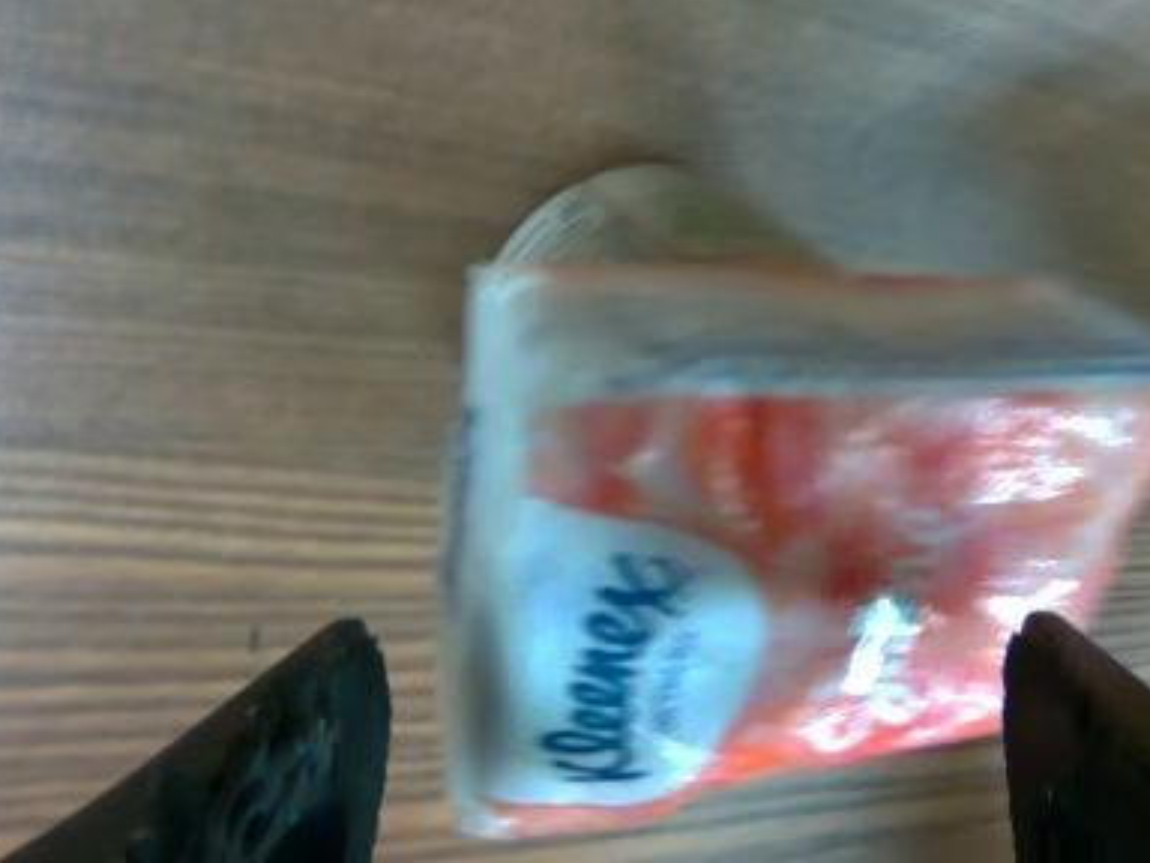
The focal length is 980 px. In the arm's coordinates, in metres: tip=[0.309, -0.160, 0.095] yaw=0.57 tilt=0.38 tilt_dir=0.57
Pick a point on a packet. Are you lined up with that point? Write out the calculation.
Packet: pixel (804, 468)
Where the gripper would land: (692, 669)
Error right in the image ≈ 0.010 m
Error up in the image ≈ 0.022 m
Image right, in the arm's axes = (cos(yaw), sin(yaw)) = (cos(0.57), sin(0.57)) = (0.842, 0.540)
Image up, in the arm's axes = (-sin(yaw), cos(yaw)) = (-0.540, 0.842)
Move = error right × image right + error up × image up = 0.010 × (0.842, 0.540) + 0.022 × (-0.540, 0.842) = (-0.003, 0.024) m
New position = tip + move = (0.309, -0.160) + (-0.003, 0.024) = (0.306, -0.136) m
Length of the move = √((-0.003)² + 0.024²) = 0.024 m
Lined up (within 0.02 m)? 0.024 ≥ 0.02, so no
